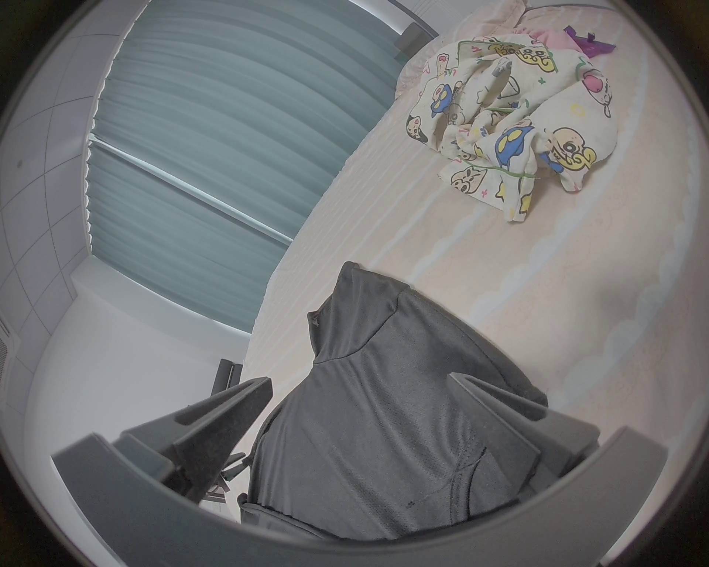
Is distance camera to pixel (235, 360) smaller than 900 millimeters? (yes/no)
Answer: no
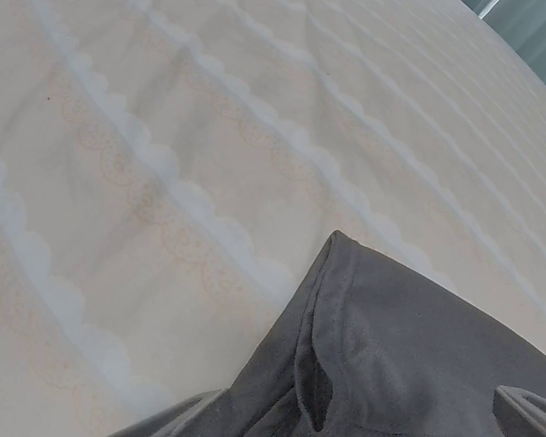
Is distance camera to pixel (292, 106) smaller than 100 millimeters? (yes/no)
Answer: no
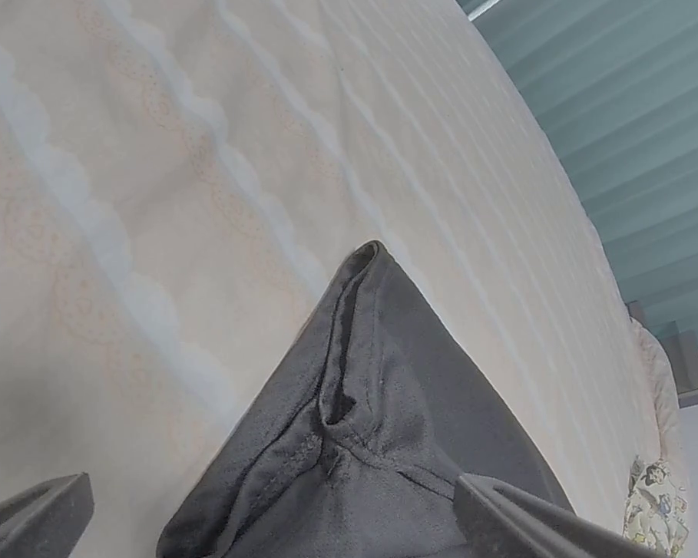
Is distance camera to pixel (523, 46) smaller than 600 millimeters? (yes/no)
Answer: no
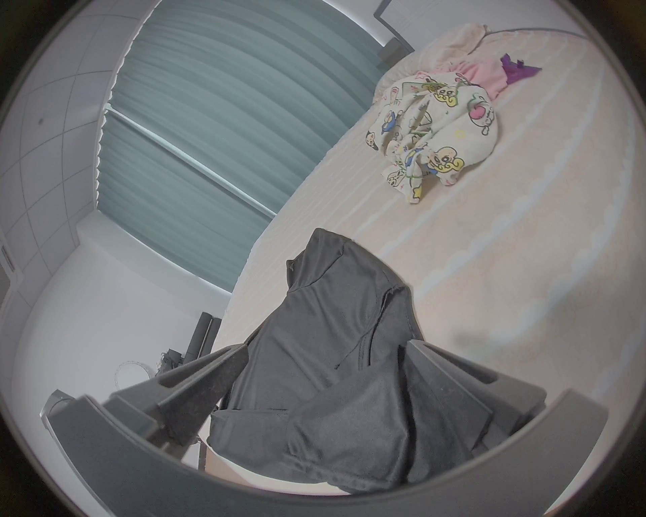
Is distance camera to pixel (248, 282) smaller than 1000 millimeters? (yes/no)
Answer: yes
